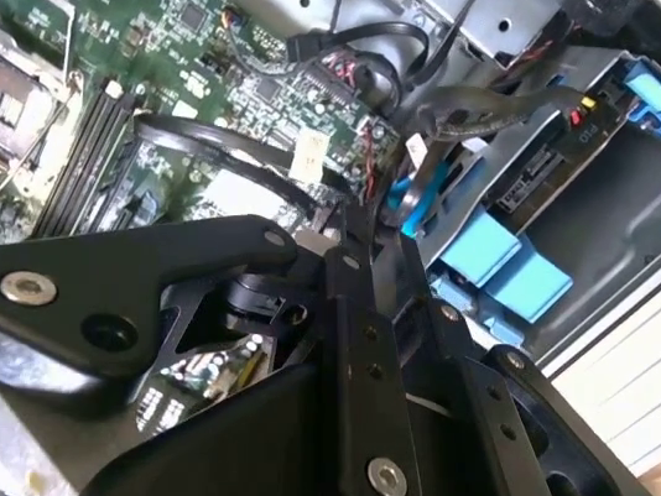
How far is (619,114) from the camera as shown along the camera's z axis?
0.17 m

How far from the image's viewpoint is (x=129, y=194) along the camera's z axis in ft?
1.14

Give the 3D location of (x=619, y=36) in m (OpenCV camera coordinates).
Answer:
(0.105, -0.077, 0.174)

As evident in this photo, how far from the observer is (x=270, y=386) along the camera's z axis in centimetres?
7.9

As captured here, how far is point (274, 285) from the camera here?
104 millimetres

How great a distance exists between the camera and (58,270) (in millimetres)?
73

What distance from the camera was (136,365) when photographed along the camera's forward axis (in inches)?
2.60

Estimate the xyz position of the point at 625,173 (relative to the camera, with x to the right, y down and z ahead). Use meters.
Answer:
(0.150, -0.038, 0.241)

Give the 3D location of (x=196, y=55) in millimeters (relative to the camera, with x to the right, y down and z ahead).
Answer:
(-82, -118, 307)

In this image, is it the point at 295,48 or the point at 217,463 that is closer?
the point at 217,463

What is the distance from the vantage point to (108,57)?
12.30 inches

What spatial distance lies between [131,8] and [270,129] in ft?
0.35

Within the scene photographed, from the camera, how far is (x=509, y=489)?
6.7 cm

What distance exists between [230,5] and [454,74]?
0.461 feet

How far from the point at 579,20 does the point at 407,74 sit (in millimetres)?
126

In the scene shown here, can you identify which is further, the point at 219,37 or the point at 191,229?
the point at 219,37

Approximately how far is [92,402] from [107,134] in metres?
0.30

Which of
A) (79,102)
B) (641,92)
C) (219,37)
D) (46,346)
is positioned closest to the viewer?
(46,346)

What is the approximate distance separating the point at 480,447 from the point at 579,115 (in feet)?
0.46

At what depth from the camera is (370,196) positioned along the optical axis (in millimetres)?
279

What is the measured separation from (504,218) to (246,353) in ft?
0.82

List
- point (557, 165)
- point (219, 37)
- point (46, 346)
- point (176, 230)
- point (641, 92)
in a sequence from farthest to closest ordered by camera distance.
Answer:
point (219, 37) → point (557, 165) → point (641, 92) → point (176, 230) → point (46, 346)

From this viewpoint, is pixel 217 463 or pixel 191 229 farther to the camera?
pixel 191 229
